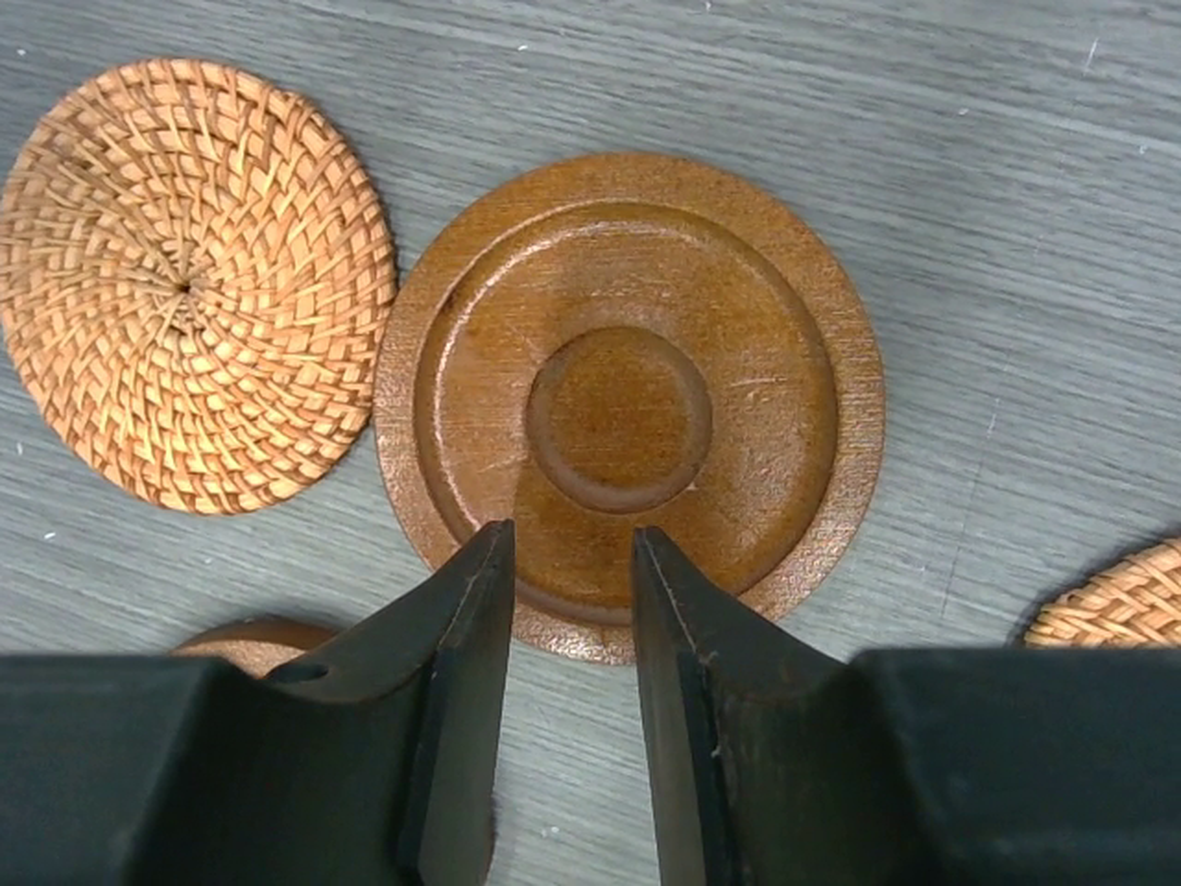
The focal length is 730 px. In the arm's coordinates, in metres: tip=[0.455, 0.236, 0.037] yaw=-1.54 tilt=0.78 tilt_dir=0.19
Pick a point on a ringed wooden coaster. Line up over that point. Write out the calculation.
Ringed wooden coaster: pixel (628, 388)
Where the gripper would land: (579, 525)
Error right in the picture ≈ 0.010 m
Error up in the picture ≈ 0.030 m
Picture right, in the arm's axes = (cos(yaw), sin(yaw)) = (cos(-1.54), sin(-1.54)) = (0.031, -1.000)
Picture up, in the arm's axes = (-sin(yaw), cos(yaw)) = (1.000, 0.031)
Move = error right · picture right + error up · picture up = 0.010 · (0.031, -1.000) + 0.030 · (1.000, 0.031) = (0.030, -0.009) m
Goal = tip + move = (0.455, 0.236) + (0.030, -0.009) = (0.485, 0.227) m
Distance to move = √(0.030² + (-0.009)²) = 0.031 m
Lined up before moving (within 0.02 m)? 0.031 ≥ 0.02, so no
